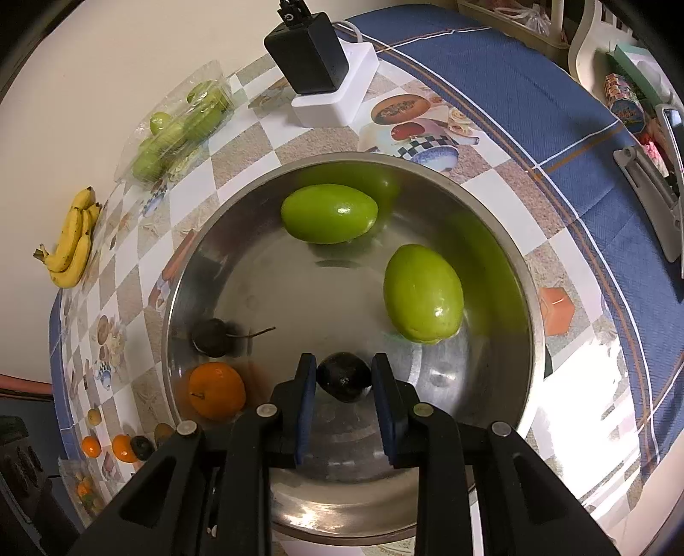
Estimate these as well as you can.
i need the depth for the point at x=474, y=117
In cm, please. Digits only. 15.6
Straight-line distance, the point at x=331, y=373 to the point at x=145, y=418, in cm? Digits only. 24.0
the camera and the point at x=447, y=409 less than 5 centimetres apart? No.
